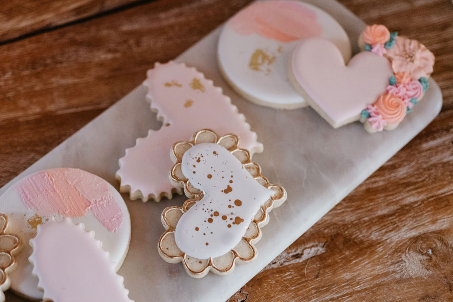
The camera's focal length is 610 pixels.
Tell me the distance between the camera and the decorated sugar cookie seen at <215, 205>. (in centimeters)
About 32.0 centimeters
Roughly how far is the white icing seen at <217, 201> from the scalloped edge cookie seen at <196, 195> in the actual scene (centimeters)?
About 1.3 centimeters
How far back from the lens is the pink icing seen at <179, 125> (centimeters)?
About 35.6 centimeters
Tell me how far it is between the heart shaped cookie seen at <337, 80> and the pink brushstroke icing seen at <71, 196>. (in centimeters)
About 16.8 centimeters
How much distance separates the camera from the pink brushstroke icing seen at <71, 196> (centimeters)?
About 32.8 centimeters
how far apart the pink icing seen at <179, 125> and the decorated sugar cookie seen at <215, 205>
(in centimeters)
About 6.1 centimeters
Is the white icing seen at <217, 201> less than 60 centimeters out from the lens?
Yes
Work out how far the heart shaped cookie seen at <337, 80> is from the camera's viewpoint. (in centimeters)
About 36.6 centimeters
